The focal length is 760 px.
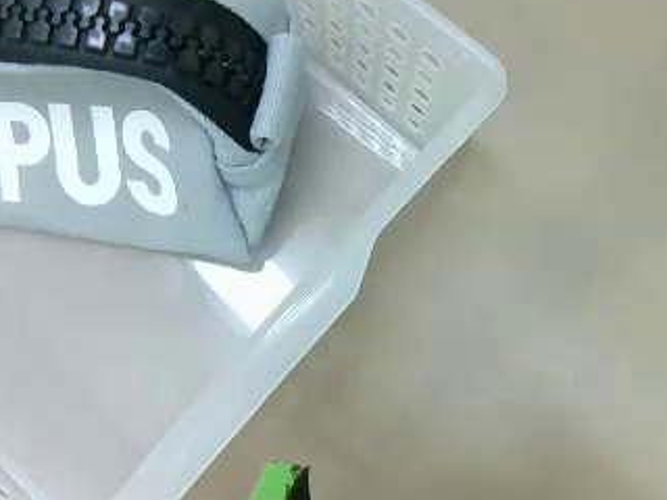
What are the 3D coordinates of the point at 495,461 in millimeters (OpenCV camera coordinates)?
(50, 67, 230)

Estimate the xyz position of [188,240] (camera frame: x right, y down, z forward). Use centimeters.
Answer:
(-4.8, -0.3, 24.6)

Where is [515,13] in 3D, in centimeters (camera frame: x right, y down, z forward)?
(6.4, -8.6, 26.0)

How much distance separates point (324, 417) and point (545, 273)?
0.09m

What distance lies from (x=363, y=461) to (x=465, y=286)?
6.6cm

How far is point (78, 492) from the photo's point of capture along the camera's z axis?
0.25 metres

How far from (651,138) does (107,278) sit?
0.20 meters

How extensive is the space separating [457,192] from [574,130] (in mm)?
45

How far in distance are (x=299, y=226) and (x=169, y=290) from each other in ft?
0.17

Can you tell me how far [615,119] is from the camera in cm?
24.3

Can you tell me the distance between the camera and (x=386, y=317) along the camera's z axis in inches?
9.69

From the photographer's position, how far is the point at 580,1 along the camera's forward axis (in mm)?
258

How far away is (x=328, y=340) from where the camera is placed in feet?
0.83

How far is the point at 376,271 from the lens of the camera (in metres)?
0.25

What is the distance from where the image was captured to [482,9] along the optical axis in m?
0.26

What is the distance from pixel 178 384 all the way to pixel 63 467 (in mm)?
55

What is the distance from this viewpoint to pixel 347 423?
24.3 cm

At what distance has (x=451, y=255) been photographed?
0.806ft
